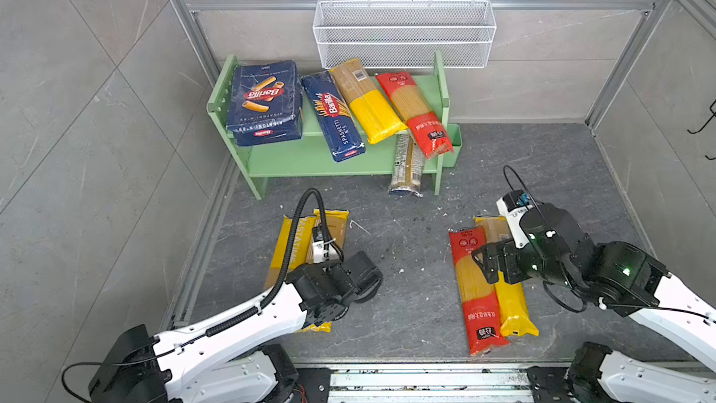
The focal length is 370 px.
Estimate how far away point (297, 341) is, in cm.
81.3
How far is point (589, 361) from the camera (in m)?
0.662
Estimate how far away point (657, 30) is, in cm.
97.5
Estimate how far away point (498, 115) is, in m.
1.261
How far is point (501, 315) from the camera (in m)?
0.818
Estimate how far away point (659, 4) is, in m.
0.923
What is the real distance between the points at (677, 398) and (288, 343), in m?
0.706
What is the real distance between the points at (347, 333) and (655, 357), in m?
0.663
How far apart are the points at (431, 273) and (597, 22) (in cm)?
79.4
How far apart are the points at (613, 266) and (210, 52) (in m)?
1.070
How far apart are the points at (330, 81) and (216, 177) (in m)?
0.542
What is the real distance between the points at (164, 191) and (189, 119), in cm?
22.7
